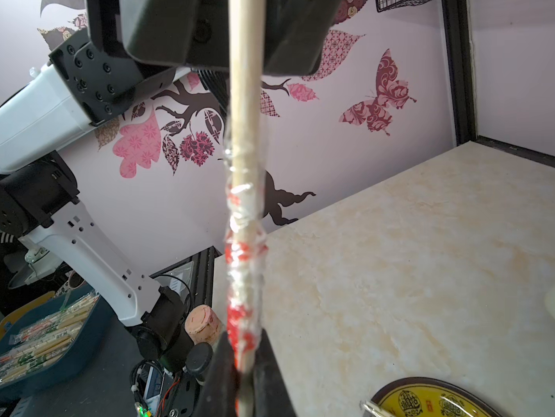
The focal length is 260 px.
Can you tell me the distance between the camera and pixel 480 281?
0.423 meters

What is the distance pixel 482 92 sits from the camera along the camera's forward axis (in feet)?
2.153

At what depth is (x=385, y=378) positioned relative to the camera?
14.43 inches

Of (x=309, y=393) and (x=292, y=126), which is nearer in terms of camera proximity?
(x=309, y=393)

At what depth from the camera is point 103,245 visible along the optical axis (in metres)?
0.351

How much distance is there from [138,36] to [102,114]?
6.09 inches

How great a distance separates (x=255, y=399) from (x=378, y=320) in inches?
16.07

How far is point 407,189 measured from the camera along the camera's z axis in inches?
25.23

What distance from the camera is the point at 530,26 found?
1.685ft

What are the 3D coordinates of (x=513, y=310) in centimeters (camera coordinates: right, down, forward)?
(29.6, 12.0, 38.1)

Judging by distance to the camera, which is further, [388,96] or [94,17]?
[388,96]

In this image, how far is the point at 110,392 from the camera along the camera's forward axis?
486 mm

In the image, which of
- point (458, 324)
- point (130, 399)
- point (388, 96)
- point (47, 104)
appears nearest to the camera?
point (47, 104)

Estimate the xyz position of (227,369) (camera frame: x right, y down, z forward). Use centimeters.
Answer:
(-1.5, 4.2, 7.4)

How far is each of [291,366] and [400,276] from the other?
22.6 cm

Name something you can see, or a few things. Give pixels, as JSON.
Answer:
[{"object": "red-printed sleeve", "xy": [245, 255]}]

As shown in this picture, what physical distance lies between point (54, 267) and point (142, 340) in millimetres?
990

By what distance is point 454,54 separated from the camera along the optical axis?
25.30 inches
